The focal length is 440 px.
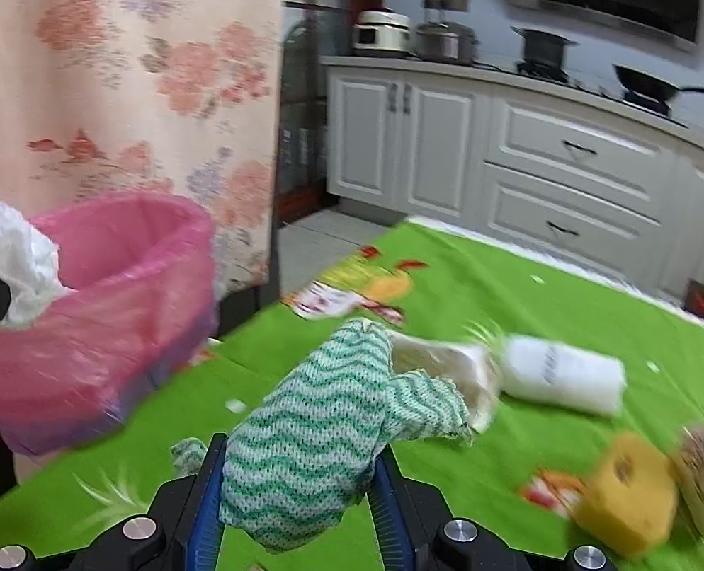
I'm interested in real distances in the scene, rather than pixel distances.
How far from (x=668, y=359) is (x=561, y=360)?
0.158m

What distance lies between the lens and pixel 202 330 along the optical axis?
0.315 m

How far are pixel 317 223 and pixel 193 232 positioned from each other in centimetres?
183.8

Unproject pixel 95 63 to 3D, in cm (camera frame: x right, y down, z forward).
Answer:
(-27.4, -26.3, 38.3)

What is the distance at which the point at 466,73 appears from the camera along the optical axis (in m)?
1.516

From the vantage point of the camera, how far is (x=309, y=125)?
2.190 meters

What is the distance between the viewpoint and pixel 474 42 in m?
1.796

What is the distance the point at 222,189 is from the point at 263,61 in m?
0.222

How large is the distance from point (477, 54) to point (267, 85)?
1714mm

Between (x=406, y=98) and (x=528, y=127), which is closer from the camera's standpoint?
(x=528, y=127)

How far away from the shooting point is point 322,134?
2.267m

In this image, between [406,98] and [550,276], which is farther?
[406,98]

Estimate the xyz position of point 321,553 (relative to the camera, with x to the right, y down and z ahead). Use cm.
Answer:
(-1.2, 12.7, 17.9)

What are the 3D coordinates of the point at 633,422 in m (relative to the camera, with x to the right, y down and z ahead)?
(0.206, 0.089, 0.256)

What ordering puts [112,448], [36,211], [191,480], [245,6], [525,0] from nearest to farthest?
[191,480]
[112,448]
[36,211]
[245,6]
[525,0]

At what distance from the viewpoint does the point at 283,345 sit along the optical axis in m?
0.313

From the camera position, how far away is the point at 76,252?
38.7 centimetres

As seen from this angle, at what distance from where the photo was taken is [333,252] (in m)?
1.841

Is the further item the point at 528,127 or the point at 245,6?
the point at 528,127

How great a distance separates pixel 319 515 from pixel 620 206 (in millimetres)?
1670

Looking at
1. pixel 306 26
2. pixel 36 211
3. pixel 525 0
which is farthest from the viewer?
pixel 306 26

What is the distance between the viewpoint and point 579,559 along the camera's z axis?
0.062 meters

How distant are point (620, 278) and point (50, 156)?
175.0 cm
